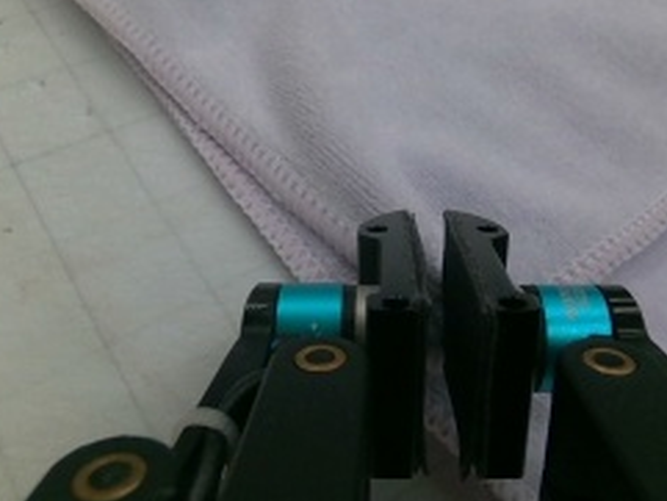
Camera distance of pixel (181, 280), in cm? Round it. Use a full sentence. The range from the camera to pixel (181, 280) is 12 cm.
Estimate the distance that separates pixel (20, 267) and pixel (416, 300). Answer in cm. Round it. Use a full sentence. Measured in 3D, the distance from pixel (20, 267) to pixel (416, 300) is 8 cm.
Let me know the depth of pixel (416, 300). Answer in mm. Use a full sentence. From the lens, pixel (416, 300) is about 78 mm away.
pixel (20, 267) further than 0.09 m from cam yes
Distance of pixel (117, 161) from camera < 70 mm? no
